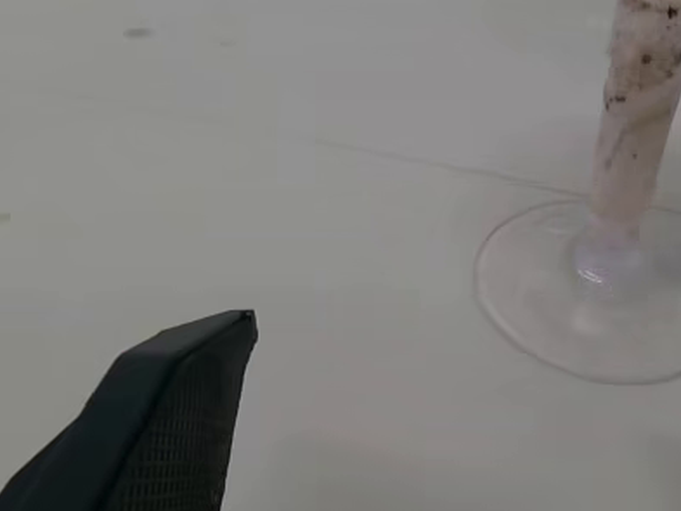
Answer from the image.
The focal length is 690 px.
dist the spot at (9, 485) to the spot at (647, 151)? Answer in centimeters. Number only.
13.3
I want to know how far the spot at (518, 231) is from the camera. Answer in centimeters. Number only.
20.2
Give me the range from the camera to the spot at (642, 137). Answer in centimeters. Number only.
14.2
